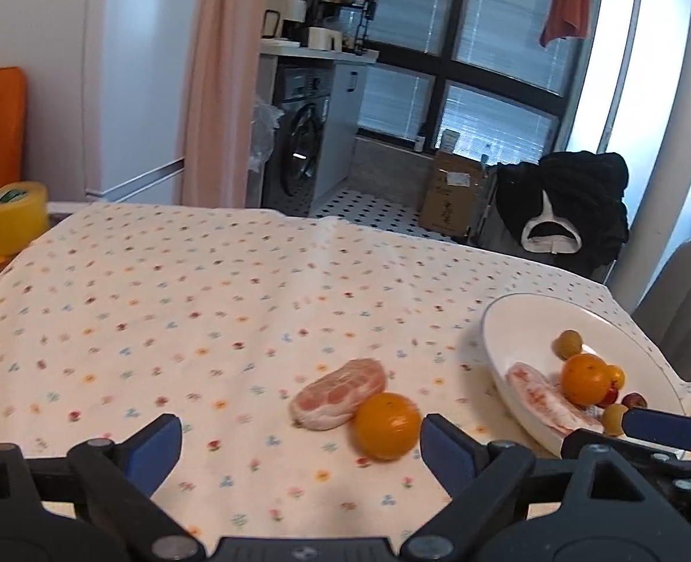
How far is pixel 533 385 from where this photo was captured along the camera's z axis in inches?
11.16

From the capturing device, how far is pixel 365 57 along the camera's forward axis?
7.623 ft

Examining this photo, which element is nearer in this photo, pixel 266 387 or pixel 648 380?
pixel 266 387

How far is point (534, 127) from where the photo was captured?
97.43 inches

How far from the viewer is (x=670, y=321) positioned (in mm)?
998

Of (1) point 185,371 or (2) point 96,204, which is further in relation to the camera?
(2) point 96,204

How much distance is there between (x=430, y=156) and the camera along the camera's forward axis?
8.657 feet

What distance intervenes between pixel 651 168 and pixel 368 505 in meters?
1.37

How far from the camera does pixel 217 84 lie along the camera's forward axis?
104.1cm

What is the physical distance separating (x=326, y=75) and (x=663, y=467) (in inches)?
80.35

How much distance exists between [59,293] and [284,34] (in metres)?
1.96

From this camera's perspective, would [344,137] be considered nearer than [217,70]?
No

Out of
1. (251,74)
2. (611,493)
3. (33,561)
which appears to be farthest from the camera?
(251,74)

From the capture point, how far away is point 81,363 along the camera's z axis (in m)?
0.24

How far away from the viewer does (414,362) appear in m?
0.32

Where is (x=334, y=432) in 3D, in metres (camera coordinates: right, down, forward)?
(-0.005, 0.090, 0.248)

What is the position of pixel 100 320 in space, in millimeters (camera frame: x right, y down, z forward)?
(-180, 27, 285)

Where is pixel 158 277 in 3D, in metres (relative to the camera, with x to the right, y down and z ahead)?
(-0.158, -0.005, 0.347)

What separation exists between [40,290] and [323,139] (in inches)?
78.88

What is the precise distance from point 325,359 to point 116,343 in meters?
0.15

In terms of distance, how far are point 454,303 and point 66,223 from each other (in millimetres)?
396

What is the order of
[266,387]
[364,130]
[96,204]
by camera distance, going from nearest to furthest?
1. [266,387]
2. [96,204]
3. [364,130]

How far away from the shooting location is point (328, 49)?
5.917ft
